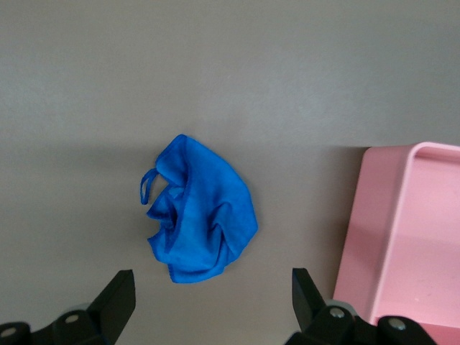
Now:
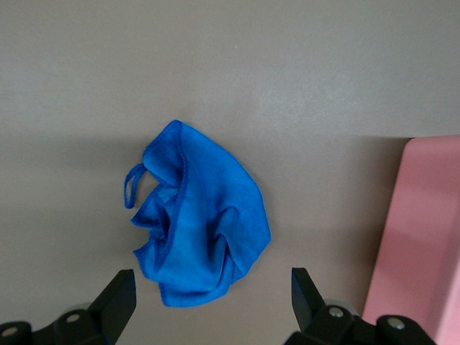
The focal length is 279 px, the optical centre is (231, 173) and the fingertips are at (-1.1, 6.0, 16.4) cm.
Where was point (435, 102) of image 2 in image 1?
[387, 118]
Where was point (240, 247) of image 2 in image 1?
[233, 234]
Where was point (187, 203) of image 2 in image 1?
[191, 199]
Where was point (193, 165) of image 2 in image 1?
[196, 170]
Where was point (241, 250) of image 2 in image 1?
[233, 237]
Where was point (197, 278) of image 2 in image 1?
[199, 257]
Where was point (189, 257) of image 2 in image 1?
[193, 241]
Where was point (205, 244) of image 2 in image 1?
[205, 231]
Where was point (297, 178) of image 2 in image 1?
[278, 180]
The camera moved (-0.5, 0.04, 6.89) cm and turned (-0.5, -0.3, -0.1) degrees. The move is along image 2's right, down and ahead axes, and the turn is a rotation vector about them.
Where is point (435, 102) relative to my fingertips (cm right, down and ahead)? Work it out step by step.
Same point in image 1: (387, 118)
Lens distortion: small
Without the rotation = (387, 118) rotated by (0.5, 0.3, 0.1) degrees = (389, 116)
Disparity in x = 389 − 435 = -46 px
Pixels from centre = 389 − 231 = 158 px
Depth = (focal length × move right − pixels from centre × move ahead) ÷ disparity = (279 × (-0.5) − 158 × 6.89) ÷ (-46) = (-139.5 − 1088.62) ÷ (-46) = -1228.12 ÷ (-46) = 26.7 cm
Right of the camera ≈ 19.7 cm
Down from the camera ≈ -6.9 cm
Offset = (right, down, depth) − fingertips = (19.7, -6.9, 26.7) − (-1.1, 6.0, 16.4) = (20.8, -12.9, 10.3) cm
Would closing now pinch that exact spot? no
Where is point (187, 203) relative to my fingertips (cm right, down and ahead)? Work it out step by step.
Same point in image 1: (191, 199)
Lens distortion: small
Without the rotation = (191, 199) rotated by (0.5, 0.3, 0.1) degrees = (192, 196)
Disparity in y = 196 − 203 = -7 px, too small to triangulate
Depth by eye ≈ 23.6 cm
Right of the camera = (x − centre x) × depth ÷ focal length = (187 − 231) × 23.6 ÷ 279 = -3.7 cm
Down from the camera = (y − centre y) × depth ÷ focal length = (203 − 173) × 23.6 ÷ 279 = 2.5 cm
Offset = (right, down, depth) − fingertips = (-3.7, 2.5, 23.6) − (-1.1, 6.0, 16.4) = (-2.6, -3.5, 7.2) cm
Would closing now pinch that exact spot? no
